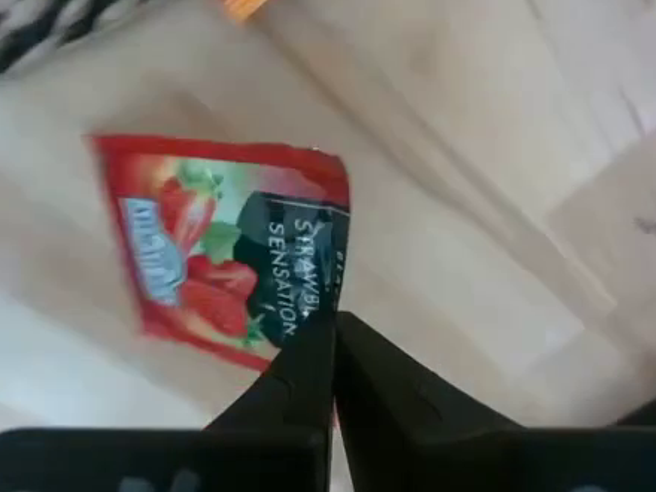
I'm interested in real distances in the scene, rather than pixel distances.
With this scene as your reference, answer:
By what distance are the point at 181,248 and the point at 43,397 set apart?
0.275ft

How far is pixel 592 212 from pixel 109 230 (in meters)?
0.14

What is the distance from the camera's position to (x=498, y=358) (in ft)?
0.59

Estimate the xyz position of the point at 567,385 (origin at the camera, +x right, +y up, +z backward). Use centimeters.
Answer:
(9.0, -5.3, -19.2)

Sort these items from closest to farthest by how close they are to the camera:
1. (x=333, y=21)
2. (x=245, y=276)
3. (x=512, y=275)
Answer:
(x=333, y=21)
(x=245, y=276)
(x=512, y=275)

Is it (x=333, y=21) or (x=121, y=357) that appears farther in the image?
(x=121, y=357)

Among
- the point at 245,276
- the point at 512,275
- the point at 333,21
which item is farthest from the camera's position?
the point at 512,275

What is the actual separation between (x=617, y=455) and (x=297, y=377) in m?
0.04

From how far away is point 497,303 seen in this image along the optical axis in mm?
167

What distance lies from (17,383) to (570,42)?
199 mm

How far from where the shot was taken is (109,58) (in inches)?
4.45

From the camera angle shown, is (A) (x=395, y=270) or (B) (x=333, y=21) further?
(A) (x=395, y=270)

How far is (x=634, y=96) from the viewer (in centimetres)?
13.7

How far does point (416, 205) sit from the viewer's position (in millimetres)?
145

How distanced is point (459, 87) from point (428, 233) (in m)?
0.04

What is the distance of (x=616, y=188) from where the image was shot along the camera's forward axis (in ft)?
0.50

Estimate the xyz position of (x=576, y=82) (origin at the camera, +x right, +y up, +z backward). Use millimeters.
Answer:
(65, 43, -133)

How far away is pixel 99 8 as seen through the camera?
0.347ft

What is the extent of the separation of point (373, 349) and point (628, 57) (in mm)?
107

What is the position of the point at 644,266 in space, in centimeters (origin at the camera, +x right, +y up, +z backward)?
(10.3, -0.7, -16.8)

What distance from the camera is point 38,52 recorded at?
0.11 meters

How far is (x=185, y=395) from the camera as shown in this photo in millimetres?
171

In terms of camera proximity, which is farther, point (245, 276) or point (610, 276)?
point (610, 276)
